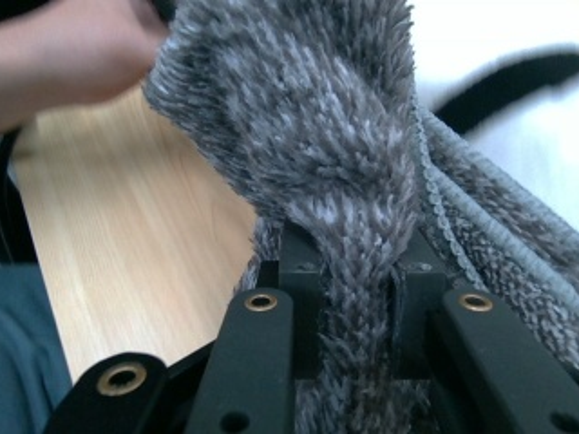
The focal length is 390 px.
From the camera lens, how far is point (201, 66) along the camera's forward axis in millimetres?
88

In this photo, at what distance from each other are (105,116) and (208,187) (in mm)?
139

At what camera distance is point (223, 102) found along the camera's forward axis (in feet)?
0.294

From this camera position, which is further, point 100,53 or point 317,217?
point 100,53

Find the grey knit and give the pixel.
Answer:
(319, 118)

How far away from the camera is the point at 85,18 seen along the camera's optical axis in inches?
8.48

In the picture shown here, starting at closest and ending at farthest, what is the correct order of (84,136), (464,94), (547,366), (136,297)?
(547,366), (464,94), (136,297), (84,136)

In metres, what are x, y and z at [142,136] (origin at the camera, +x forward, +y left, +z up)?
(0.333, 0.122, 0.067)

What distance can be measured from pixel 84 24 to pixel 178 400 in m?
0.221

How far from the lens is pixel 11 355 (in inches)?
10.53

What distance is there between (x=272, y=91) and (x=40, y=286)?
11.67 inches

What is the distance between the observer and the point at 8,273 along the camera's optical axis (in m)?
0.320

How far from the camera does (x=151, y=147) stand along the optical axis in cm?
32.5

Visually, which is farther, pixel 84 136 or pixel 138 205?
pixel 84 136

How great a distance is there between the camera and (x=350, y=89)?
79 mm

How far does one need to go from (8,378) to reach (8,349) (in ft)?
0.067

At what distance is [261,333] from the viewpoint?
0.207 feet

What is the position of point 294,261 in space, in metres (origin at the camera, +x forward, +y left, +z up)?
(0.080, -0.001, -0.009)
